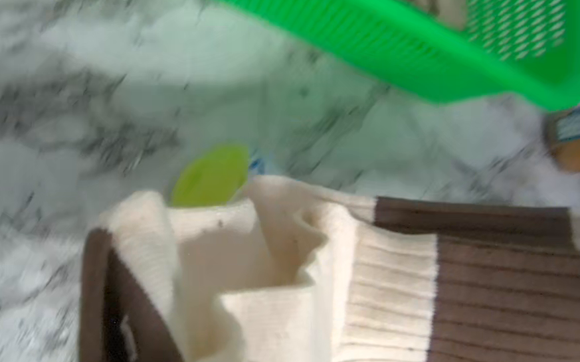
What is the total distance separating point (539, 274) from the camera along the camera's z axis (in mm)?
177

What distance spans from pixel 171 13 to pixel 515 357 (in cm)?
25.0

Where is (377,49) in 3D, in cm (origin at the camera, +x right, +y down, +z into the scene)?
(5.8, -8.8, 34.7)

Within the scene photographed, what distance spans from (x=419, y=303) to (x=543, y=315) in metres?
0.038

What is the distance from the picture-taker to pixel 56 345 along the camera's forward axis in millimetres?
213

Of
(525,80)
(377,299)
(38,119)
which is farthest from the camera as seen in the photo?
(525,80)

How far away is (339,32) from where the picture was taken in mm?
332

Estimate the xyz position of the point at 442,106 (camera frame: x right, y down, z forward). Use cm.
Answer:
(12.4, -6.0, 43.4)

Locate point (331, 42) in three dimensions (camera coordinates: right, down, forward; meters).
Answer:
(0.027, -0.095, 0.348)

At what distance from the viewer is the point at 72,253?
22.5cm

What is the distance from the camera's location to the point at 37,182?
22.0 centimetres

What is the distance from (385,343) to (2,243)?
7.29 inches

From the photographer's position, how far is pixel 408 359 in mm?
181

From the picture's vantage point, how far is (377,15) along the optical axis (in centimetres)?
27.5

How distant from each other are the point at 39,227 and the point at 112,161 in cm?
5.6

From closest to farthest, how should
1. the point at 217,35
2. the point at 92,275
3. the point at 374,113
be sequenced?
the point at 92,275
the point at 217,35
the point at 374,113

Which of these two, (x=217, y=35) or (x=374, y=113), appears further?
(x=374, y=113)

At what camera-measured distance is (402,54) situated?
0.350 meters

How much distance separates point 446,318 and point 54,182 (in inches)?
7.66

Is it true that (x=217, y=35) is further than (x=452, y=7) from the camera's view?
No

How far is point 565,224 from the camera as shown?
0.192 metres

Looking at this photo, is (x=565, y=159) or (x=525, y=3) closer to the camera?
(x=525, y=3)
